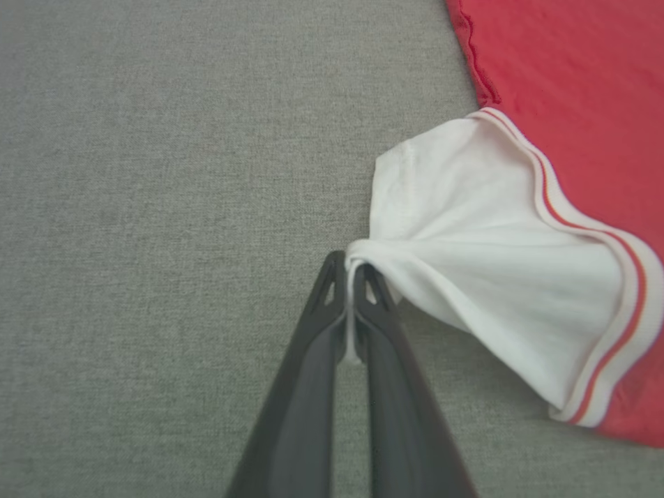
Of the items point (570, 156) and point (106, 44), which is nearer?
point (570, 156)

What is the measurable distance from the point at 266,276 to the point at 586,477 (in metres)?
0.140

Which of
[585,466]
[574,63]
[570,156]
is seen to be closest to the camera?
[585,466]

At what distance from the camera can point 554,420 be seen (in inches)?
4.92

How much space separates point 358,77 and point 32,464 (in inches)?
8.69

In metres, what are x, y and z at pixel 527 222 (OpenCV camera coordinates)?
(0.079, -0.011, 0.136)

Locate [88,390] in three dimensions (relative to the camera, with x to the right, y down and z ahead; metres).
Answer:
(-0.090, 0.052, 0.126)

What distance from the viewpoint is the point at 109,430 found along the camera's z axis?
12.2 cm

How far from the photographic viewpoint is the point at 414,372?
0.220ft

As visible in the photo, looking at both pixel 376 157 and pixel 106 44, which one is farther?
pixel 106 44

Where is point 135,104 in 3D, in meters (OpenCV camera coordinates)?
(-0.104, -0.077, 0.178)

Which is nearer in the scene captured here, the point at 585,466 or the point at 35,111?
the point at 585,466

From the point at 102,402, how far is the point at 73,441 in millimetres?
16

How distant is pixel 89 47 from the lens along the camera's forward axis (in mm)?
203

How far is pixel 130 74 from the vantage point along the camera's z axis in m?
0.189

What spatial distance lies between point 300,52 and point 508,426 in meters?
0.210

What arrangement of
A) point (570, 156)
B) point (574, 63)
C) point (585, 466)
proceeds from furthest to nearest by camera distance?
point (574, 63)
point (570, 156)
point (585, 466)

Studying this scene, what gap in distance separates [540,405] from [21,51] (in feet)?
1.124

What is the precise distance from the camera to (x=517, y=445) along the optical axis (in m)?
0.122

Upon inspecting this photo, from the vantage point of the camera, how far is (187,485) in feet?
0.385

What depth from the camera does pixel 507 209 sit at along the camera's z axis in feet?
0.457

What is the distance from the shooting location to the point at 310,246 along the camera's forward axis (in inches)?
5.72

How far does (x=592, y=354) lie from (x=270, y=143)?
0.522ft
